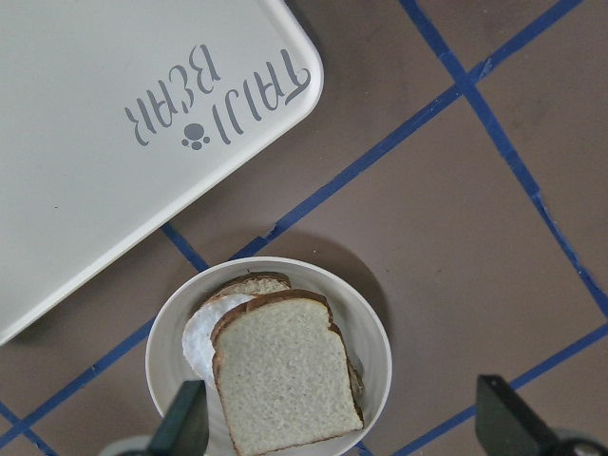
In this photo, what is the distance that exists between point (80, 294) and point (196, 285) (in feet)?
0.358

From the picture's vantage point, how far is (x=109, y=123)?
32.9 cm

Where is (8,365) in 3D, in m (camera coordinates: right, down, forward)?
(-0.268, 0.125, 0.388)

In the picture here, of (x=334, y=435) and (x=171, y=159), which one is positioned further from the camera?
(x=334, y=435)

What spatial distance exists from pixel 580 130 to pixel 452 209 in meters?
0.108

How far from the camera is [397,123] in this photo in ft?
1.069

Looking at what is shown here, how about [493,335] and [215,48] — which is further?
[493,335]

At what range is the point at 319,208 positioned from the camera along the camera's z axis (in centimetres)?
34.5

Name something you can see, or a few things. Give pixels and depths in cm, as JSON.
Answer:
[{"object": "egg-topped slice", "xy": [248, 283], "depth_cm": 34.5}]

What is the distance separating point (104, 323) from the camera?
0.375 m

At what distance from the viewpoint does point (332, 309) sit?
36.4cm

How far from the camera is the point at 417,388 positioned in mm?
385

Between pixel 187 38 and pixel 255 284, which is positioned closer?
pixel 187 38

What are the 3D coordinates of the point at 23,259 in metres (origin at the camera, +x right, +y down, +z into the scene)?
(-0.235, 0.029, 0.359)

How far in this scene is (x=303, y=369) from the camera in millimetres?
339

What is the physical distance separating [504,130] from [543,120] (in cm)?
2.9

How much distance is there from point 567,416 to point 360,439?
7.31 inches

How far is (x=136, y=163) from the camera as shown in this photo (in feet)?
1.105
